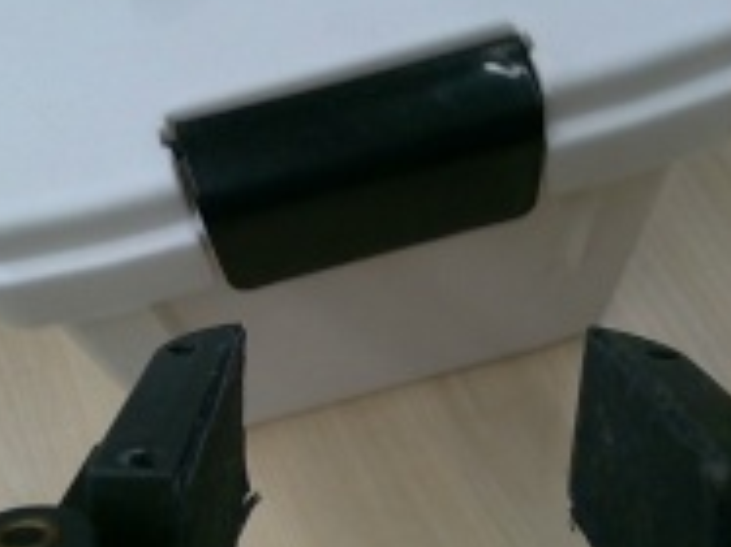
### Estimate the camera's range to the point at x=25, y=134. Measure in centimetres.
Its depth is about 16.1 centimetres.

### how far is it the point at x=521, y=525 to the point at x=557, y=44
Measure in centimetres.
About 15.9 centimetres apart.

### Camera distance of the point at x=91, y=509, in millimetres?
It's roughly 70 millimetres from the lens.

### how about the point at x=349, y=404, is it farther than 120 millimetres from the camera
Yes

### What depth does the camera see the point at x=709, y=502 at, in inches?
Roughly 2.8 inches.

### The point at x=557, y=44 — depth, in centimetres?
Depth: 16.0 centimetres.

